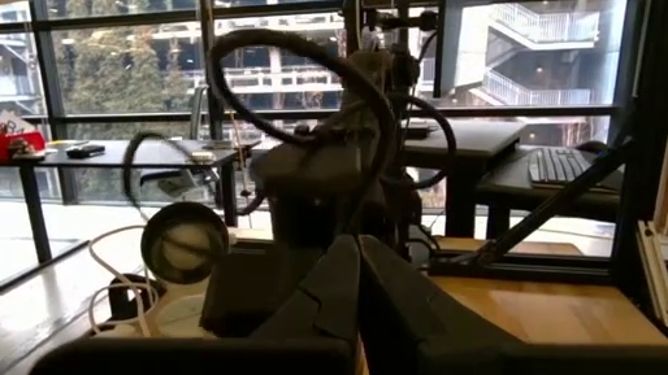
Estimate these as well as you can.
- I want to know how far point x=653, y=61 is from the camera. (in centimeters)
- From where the picture was taken, point x=653, y=61 is about 63.2 cm away.
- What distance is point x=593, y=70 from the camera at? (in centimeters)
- Point x=593, y=70 is at a depth of 278.4 cm.
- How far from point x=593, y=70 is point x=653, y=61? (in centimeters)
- The segment joining point x=653, y=61 and point x=593, y=70 has a length of 253.4 cm.
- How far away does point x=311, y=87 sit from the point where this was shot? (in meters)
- The camera is separated from point x=311, y=87 by 2.980 m.
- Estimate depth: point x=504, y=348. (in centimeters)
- The estimated depth of point x=504, y=348 from the camera is 4.0 cm.
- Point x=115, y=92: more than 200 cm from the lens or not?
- Yes
